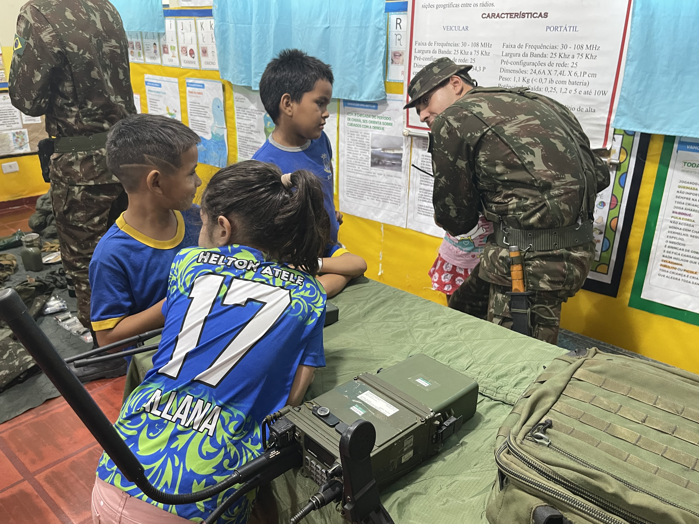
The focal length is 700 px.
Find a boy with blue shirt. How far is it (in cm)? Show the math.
Pixel: (143, 229)
Edge pixels: (110, 376), (168, 118)
Span in pixels = sqrt((168 - 110)**2 + (376 - 118)**2) = 264 px
Real span ~ 68.0 cm
Distance = focal length * real span / span in pixels = 700 * 68.0 / 264 = 180.3 cm
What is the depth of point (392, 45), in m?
2.764
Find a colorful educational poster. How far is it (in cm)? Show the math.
Pixel: (616, 212)
Edge pixels: (601, 293), (632, 133)
Span in pixels = sqrt((632 - 601)**2 + (293 - 133)**2) = 163 px
Real span ~ 55.2 cm
Distance = focal length * real span / span in pixels = 700 * 55.2 / 163 = 237.1 cm
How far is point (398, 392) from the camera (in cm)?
145.2
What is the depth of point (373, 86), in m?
2.833
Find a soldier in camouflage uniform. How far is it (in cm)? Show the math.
Pixel: (510, 189)
Edge pixels: (464, 66), (556, 340)
Span in pixels = sqrt((556 - 464)**2 + (340 - 66)**2) = 289 px
Real span ~ 85.7 cm
Distance = focal length * real span / span in pixels = 700 * 85.7 / 289 = 207.6 cm
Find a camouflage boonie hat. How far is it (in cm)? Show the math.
Pixel: (434, 78)
Edge pixels: (403, 107), (472, 66)
Span in pixels = sqrt((472 - 403)**2 + (107 - 66)**2) = 80 px
Real span ~ 26.3 cm
Distance = focal length * real span / span in pixels = 700 * 26.3 / 80 = 230.1 cm
